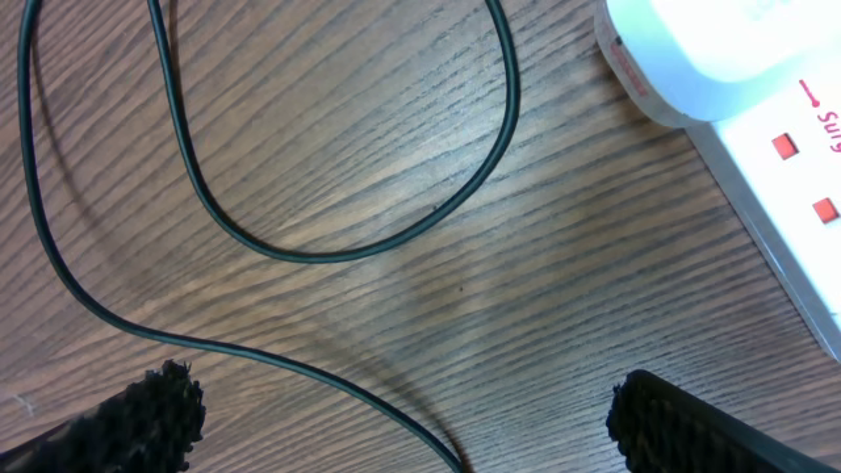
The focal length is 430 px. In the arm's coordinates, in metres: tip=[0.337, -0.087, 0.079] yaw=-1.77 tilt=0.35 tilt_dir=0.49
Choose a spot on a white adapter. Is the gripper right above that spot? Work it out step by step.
White adapter: pixel (726, 65)
Spot straight below the gripper: (465, 284)
Gap right in the image ≈ 0.066 m
Gap up in the image ≈ 0.072 m
Image right, in the arm's axes = (cos(yaw), sin(yaw)) = (cos(-1.77), sin(-1.77)) = (-0.198, -0.980)
Image up, in the arm's axes = (-sin(yaw), cos(yaw)) = (0.980, -0.198)
Move = gap right × image right + gap up × image up = 0.066 × (-0.198, -0.980) + 0.072 × (0.980, -0.198) = (0.057, -0.079) m
Target = tip + move = (0.337, -0.087) + (0.057, -0.079) = (0.394, -0.166) m
Length of the move = √(0.057² + (-0.079)²) = 0.097 m
Lined up (within 0.02 m)? 0.097 ≥ 0.02, so no
